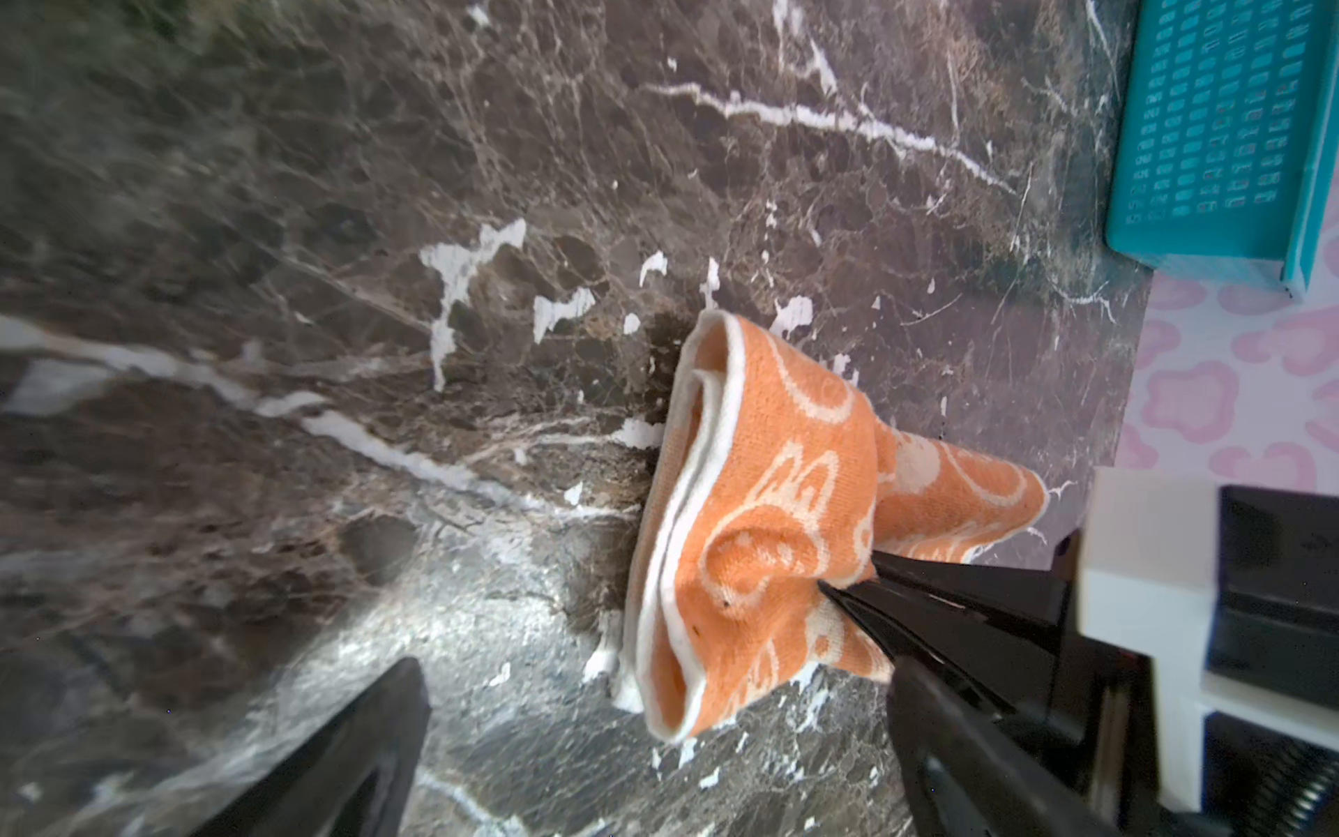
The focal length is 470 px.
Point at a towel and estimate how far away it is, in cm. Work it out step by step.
Position in the image: (788, 486)
Endpoints: (704, 729), (872, 411)
Apparent span = √((872 - 704)² + (729 - 411)²) = 360 px
Actual span ≈ 12.0 cm
Distance = focal length × actual span / apparent span = 470 × 12.0 / 360 = 15.7 cm
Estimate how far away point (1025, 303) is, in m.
0.327
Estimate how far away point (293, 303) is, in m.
0.097
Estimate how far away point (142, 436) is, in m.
0.087
